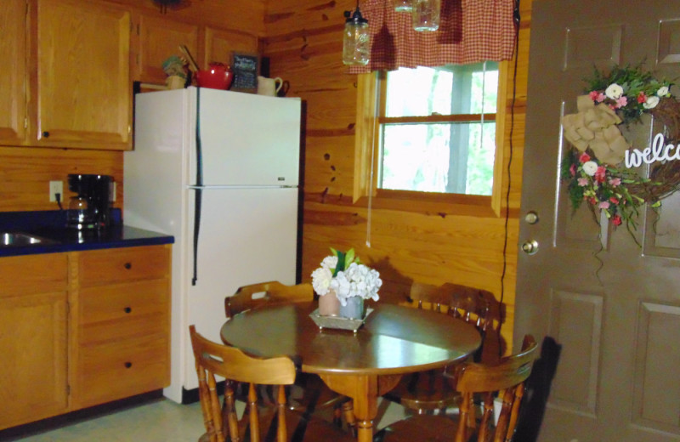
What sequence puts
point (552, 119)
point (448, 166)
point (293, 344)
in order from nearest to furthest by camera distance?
point (293, 344) < point (552, 119) < point (448, 166)

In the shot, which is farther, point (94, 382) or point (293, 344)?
point (94, 382)

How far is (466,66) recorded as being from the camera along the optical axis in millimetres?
3191

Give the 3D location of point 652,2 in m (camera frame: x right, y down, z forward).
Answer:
(1.22, -0.85, 2.46)

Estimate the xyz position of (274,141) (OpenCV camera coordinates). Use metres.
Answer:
(-0.36, -0.44, 3.48)

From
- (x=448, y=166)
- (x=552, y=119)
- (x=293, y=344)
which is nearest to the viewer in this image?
(x=293, y=344)

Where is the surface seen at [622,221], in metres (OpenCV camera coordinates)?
(1.15, 0.00, 2.57)

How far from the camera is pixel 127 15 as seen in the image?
3344 mm

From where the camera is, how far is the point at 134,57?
3406 millimetres

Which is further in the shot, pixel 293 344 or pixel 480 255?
pixel 480 255

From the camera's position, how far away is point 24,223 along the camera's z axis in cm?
323

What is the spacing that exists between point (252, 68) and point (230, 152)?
2.27 ft

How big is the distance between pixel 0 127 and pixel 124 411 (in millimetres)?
1495

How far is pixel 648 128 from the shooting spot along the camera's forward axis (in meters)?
2.49

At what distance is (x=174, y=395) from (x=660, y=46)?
2760 millimetres

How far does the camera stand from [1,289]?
105 inches

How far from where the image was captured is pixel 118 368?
3098mm

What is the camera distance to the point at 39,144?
10.1 feet

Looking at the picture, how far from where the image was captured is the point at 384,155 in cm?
359

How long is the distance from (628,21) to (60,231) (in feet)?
9.27

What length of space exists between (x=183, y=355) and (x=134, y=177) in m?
1.02

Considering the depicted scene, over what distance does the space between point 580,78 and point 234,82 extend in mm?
1891

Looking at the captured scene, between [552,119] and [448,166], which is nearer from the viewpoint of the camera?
[552,119]
